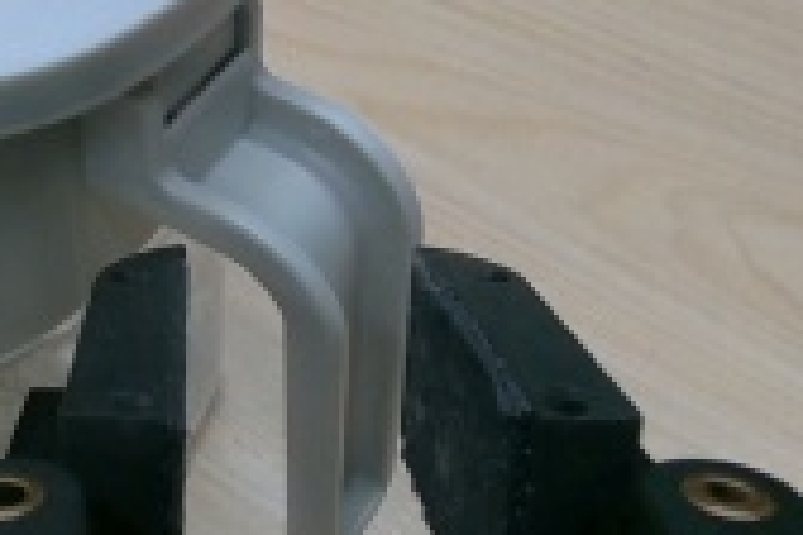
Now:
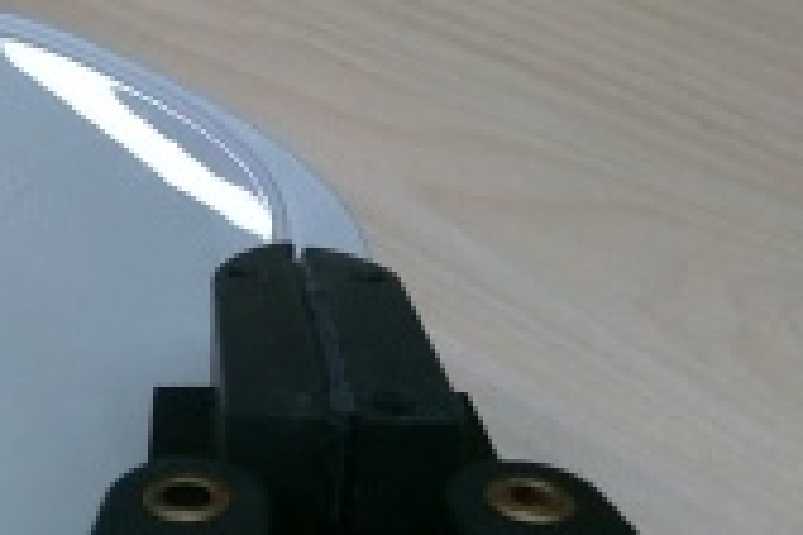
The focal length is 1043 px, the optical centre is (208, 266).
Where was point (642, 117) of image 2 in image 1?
[576, 54]
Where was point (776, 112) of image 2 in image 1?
[705, 57]
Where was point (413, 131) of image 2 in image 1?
[349, 52]
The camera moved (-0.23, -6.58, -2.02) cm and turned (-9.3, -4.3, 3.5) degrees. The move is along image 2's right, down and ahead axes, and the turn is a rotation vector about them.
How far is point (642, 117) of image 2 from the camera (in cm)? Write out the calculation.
Match in image 1: (576, 54)
Lens distortion: small
Without the rotation = (576, 54) rotated by (9.3, 4.3, -3.5) degrees = (668, -167)
Shift in y = -167 - 117 = -284 px
Pixels from centre = -167 - 266 = -433 px
Depth = (focal length * move down - pixels from centre * move ahead) / shift = (1043 * (-6.58) - (-433) * (-2.02)) / (-284) = (-6862.94 - 874.66) / (-284) = -7737.6 / (-284) = 27.2 cm
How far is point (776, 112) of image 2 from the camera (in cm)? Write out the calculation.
Match in image 1: (705, 57)
Lens distortion: small
Without the rotation = (705, 57) rotated by (9.3, 4.3, -3.5) degrees = (813, -176)
Shift in y = -176 - 112 = -288 px
Pixels from centre = -176 - 266 = -442 px
Depth = (focal length * move down - pixels from centre * move ahead) / shift = (1043 * (-6.58) - (-442) * (-2.02)) / (-288) = (-6862.94 - 892.84) / (-288) = -7755.78 / (-288) = 26.9 cm
